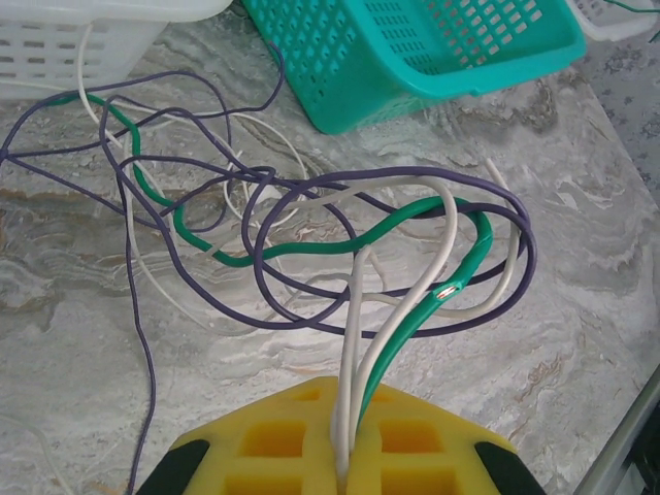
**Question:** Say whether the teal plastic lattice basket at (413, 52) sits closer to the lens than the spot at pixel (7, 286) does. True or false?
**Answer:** false

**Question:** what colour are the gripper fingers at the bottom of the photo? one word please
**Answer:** yellow

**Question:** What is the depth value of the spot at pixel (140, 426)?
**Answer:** approximately 0.183 meters

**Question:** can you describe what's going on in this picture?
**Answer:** a gripper at the bottom of the view is holding a few cables over a grey marbled surface. more cables are looped and tangled across the middle. there are plastic baskets along the top edge.

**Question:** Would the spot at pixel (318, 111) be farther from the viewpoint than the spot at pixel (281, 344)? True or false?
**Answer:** true

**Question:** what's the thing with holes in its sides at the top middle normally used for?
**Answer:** it's normally used for storing or carrying small items.

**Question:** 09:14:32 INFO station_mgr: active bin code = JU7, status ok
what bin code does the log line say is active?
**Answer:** it's JU7

